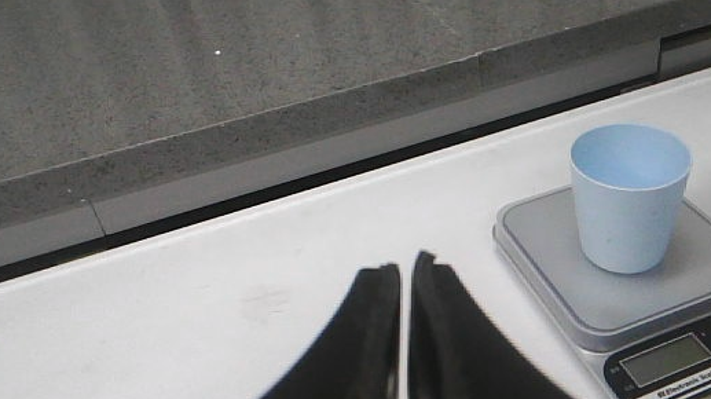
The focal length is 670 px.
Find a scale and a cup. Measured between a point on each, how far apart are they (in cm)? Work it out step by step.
Scale: at (689, 339), depth ≈ 43.3 cm
Cup: at (630, 169), depth ≈ 47.3 cm
Difference across the image ≈ 10.9 cm
Depth difference = 47.3 − 43.3 = 4.0 cm
Straight-line distance = √(difference across the image² + depth difference²) = √(10.9² + 4.0²) = 11.6 cm
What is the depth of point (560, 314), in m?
0.45
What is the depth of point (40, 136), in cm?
60.5
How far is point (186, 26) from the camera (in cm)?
79.7
